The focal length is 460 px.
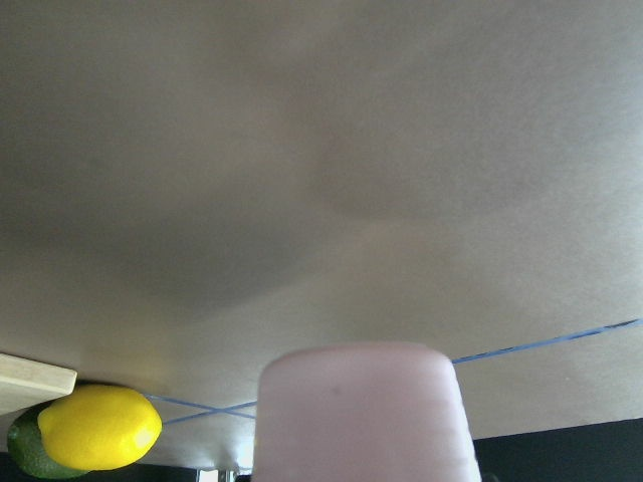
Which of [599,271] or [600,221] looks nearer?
[600,221]

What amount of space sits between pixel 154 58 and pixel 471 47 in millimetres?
78

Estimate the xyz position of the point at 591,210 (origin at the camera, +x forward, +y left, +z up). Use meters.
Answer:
(0.179, -0.103, 0.011)

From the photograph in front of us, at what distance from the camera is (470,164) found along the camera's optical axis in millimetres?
153

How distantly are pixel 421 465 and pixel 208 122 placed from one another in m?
0.10

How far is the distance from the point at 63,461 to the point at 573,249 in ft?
1.19

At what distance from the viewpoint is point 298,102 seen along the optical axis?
12.8 centimetres

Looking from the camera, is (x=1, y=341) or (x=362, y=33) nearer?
(x=362, y=33)

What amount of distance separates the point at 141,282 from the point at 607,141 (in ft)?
0.65

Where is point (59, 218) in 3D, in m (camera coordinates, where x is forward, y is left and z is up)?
(0.172, 0.098, 0.008)

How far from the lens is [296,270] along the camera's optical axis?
0.21m

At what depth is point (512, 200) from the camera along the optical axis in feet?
0.56

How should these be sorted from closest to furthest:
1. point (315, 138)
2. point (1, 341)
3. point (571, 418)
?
point (315, 138)
point (1, 341)
point (571, 418)

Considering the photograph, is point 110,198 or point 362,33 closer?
point 362,33

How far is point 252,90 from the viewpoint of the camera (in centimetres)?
12.4

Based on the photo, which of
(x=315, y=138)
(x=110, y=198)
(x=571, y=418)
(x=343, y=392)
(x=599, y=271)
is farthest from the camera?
(x=571, y=418)

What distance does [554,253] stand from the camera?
208 mm

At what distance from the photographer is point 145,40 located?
0.361ft

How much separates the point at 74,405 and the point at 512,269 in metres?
0.31

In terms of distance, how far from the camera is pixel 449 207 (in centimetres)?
17.5

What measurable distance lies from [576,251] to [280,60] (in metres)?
0.16

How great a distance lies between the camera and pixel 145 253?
197 mm

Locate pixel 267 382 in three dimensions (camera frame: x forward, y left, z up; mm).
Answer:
(120, 14, -37)
